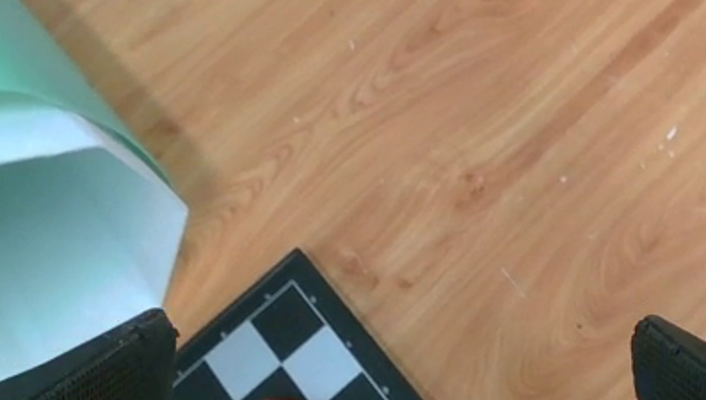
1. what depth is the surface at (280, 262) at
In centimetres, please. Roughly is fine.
47
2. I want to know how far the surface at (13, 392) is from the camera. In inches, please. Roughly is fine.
4
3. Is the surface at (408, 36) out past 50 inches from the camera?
Nope.
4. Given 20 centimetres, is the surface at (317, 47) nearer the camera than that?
Nope.
